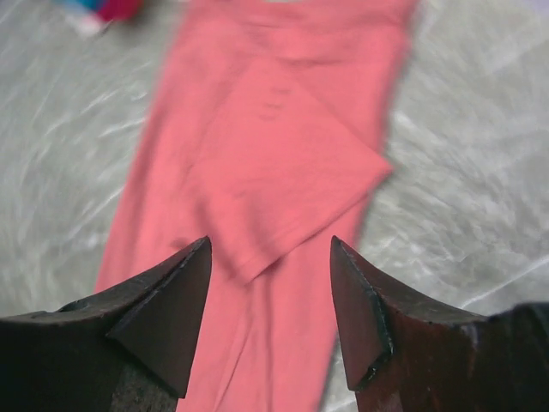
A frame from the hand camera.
Next, the distance between the spot at pixel (386, 275) and the spot at pixel (449, 160). I need it in cm. Leave out the unit.
Answer: 21.7
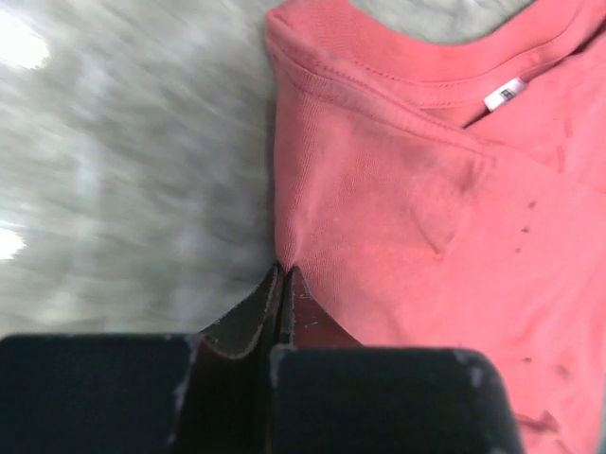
Next, the distance between the spot at pixel (328, 94) and the spot at pixel (24, 271). I need it in cm. Leave out the unit.
Answer: 11.5
